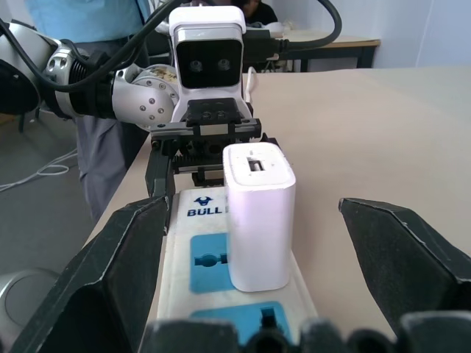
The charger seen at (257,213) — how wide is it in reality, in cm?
about 2.2 centimeters
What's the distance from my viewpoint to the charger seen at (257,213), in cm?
about 9.6 centimeters
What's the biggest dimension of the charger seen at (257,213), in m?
about 0.058 meters
